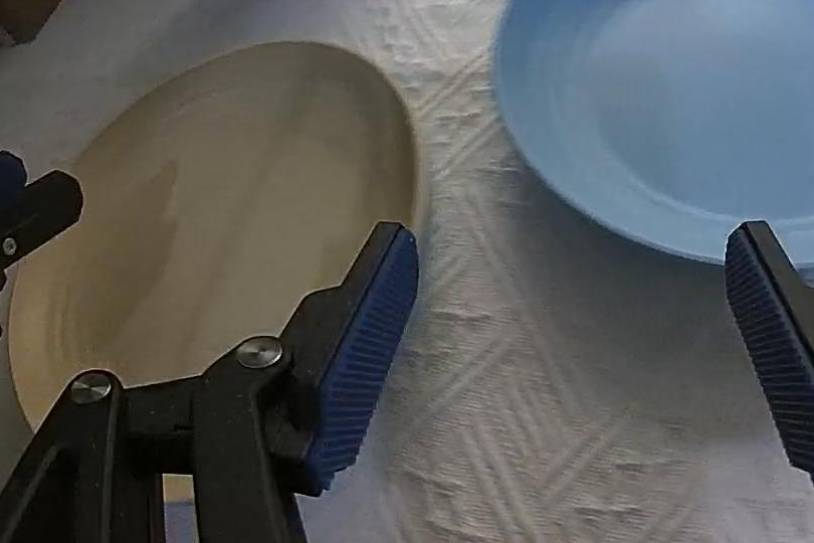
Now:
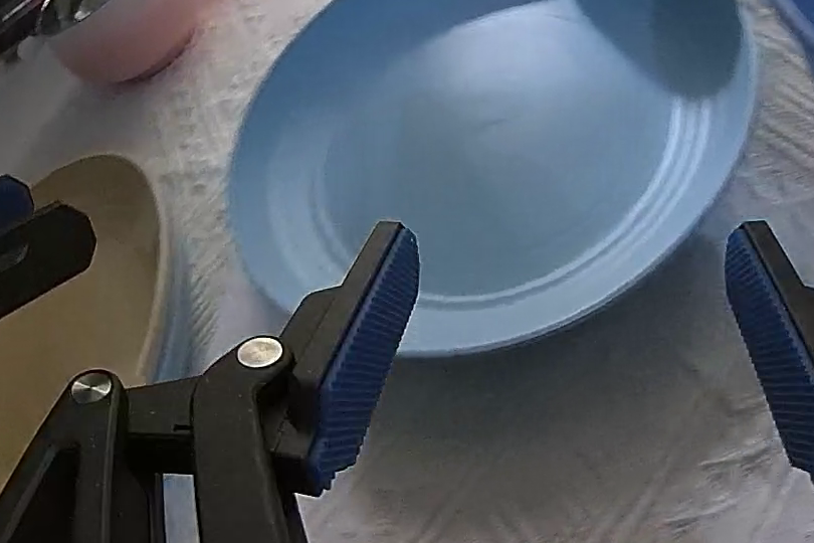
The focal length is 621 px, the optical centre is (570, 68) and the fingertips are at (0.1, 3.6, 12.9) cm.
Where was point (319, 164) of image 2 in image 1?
[580, 78]
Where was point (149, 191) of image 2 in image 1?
[378, 83]
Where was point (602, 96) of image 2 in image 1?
out of view
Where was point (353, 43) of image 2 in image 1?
out of view
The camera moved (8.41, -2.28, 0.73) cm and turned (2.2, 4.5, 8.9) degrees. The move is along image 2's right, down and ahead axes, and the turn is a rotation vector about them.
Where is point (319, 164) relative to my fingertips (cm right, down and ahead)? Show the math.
In image 1: (580, 78)
Lens distortion: too large to triangulate
Depth ~ 22.8 cm
Right of the camera ~ -9.9 cm
Down from the camera ~ 3.8 cm
From the fingertips = (right, down, depth) - fingertips = (-9.9, 3.8, 22.8) - (0.1, 3.6, 12.9) = (-10.0, 0.2, 9.9) cm
Would the fingertips close on that exact spot? no
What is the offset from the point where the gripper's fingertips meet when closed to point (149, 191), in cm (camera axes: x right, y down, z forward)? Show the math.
In image 1: (378, 83)
Lens distortion: too large to triangulate
Depth ~ 20.4 cm
Right of the camera ~ -16.9 cm
Down from the camera ~ 5.0 cm
From the fingertips = (right, down, depth) - fingertips = (-16.9, 5.0, 20.4) - (0.1, 3.6, 12.9) = (-17.0, 1.4, 7.5) cm
Would the fingertips close on that exact spot? no
